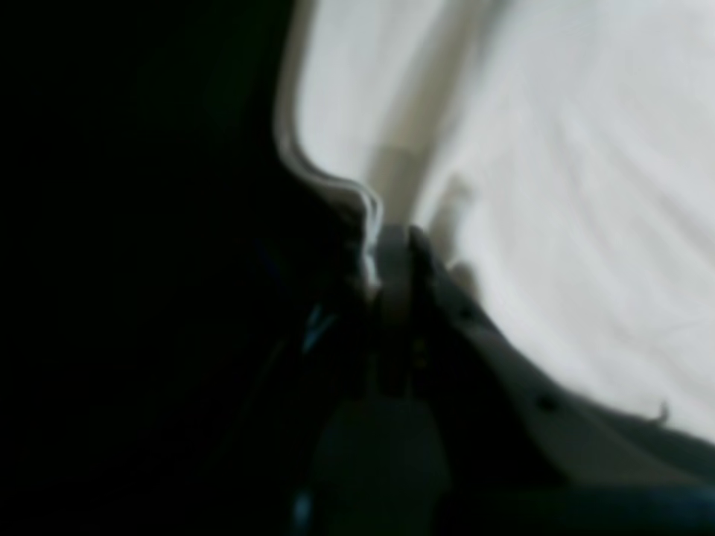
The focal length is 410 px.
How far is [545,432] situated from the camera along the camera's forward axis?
5.6 cm

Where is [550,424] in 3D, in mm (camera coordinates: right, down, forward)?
(28, 23, 57)

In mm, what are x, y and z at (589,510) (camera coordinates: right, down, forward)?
(22, 23, 37)

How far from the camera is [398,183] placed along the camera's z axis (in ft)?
0.43

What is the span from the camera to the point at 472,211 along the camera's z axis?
143 mm

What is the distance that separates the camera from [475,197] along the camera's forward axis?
143 mm

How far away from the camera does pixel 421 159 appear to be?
0.437ft

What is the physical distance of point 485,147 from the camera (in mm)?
142

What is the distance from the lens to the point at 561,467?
0.05 metres

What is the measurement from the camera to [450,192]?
5.44 inches

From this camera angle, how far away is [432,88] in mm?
131

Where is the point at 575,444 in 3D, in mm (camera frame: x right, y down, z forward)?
(30, 25, 54)
